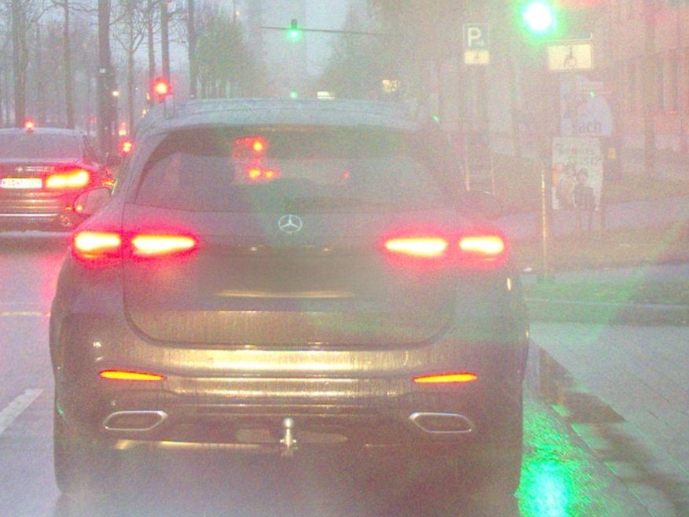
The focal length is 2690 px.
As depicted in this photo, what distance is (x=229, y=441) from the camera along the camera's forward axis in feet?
31.7

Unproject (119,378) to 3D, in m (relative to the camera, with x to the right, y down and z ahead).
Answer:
(-0.81, 0.43, 9.67)

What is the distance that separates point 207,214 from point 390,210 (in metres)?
0.66

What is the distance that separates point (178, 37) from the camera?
9.60 metres

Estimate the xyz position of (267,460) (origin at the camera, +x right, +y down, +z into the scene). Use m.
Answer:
(-0.28, 0.72, 9.71)

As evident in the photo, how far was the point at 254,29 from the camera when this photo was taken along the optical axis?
31.8 feet

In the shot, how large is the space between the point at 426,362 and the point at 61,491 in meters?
1.39

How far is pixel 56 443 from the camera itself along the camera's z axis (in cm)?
964

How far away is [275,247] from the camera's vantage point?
972 centimetres

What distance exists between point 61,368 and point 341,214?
1144 millimetres

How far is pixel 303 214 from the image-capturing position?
9679 millimetres

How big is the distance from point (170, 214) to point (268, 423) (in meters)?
0.82

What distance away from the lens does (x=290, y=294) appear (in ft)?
31.8

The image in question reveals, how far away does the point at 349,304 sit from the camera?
31.9 feet

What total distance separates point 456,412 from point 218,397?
86 centimetres

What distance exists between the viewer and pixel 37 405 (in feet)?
31.7

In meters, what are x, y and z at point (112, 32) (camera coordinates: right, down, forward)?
(-0.83, -0.81, 9.66)

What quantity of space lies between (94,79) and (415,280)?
136 cm
